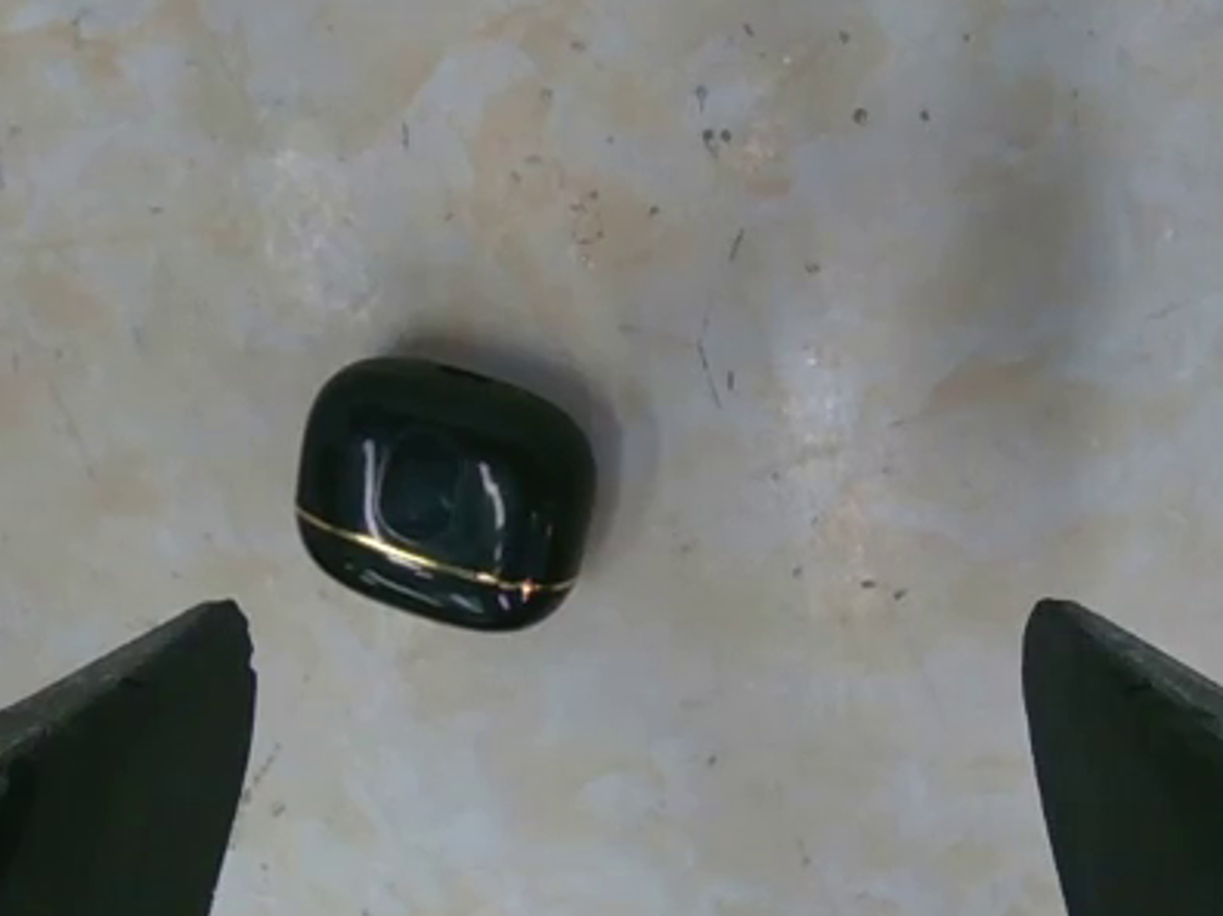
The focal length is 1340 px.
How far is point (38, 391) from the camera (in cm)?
27.1
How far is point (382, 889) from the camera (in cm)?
28.6
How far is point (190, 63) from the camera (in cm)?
24.2
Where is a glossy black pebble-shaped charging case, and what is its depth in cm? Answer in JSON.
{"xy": [447, 475], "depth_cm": 22.7}
